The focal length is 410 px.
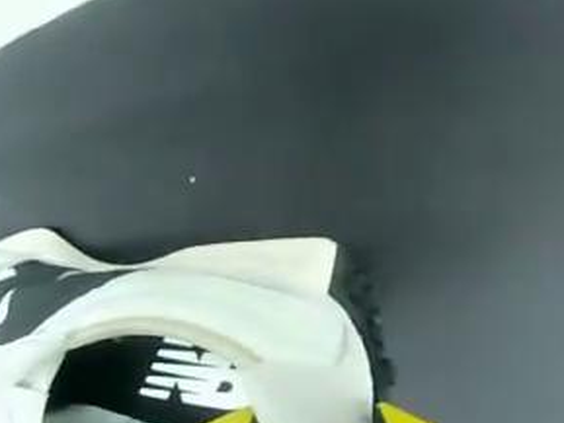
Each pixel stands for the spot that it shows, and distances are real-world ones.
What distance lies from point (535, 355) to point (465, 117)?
12.5 centimetres

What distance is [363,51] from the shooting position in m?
0.176

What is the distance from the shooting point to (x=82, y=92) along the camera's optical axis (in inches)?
7.81

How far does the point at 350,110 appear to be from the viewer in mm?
179

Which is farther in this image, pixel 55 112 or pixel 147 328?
pixel 55 112

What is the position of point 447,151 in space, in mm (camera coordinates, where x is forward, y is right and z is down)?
(173, 73, -28)

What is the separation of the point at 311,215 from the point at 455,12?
120 mm

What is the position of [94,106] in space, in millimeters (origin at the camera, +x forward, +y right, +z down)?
(198, -99, -57)

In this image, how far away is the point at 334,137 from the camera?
0.180 meters

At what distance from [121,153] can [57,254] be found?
63mm

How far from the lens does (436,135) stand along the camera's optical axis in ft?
0.569

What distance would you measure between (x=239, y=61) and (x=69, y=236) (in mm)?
128

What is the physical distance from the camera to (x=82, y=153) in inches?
7.89

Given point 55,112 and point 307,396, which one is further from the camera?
point 55,112

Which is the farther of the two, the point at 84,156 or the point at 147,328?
the point at 84,156

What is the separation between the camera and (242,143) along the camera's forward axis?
0.187 m

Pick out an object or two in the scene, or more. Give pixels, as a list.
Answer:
- sneaker (147, 340)

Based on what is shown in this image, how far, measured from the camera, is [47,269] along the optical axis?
157 mm
